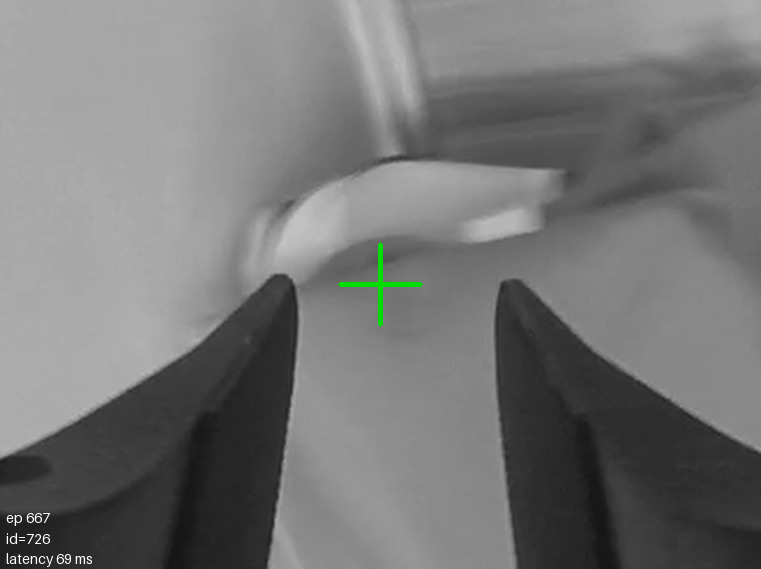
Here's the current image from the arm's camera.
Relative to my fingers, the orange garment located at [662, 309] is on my right.
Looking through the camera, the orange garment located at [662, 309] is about 24.0 cm away.
